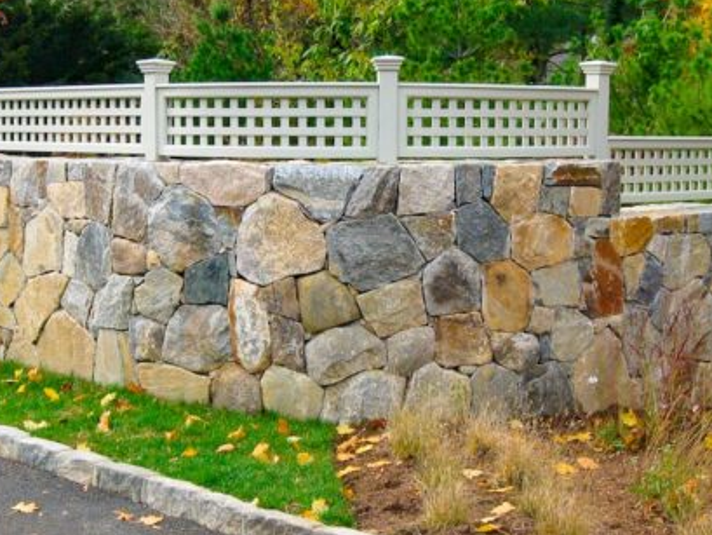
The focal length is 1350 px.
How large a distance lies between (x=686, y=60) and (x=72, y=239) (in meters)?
6.46

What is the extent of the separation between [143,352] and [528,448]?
2.91 m

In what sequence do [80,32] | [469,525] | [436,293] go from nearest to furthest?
[469,525] → [436,293] → [80,32]

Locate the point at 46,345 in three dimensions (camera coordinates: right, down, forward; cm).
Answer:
(-217, 55, 942)

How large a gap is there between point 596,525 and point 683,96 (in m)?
6.71

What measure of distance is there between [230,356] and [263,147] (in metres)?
1.27

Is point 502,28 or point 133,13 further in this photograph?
point 133,13

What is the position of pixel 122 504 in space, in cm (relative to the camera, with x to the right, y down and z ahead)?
(-111, 113, 646)

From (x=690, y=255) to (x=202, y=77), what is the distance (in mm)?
5043

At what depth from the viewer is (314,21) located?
21324 mm

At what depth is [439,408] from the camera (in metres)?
7.76

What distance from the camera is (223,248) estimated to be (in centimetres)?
806

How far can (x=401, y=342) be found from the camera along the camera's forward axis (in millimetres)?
7853

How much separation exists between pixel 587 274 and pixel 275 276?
1.98m

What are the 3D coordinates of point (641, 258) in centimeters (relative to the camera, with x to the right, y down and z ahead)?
(186, -6, 882)

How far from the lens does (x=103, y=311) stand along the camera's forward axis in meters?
8.77

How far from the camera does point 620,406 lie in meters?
8.71

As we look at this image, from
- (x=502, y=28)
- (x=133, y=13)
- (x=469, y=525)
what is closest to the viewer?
(x=469, y=525)

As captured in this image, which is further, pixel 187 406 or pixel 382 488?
pixel 187 406

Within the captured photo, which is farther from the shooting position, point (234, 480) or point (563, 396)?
point (563, 396)

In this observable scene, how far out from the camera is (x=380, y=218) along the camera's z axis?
7720mm

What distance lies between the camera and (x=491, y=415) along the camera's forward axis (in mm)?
7543

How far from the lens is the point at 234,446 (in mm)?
7274
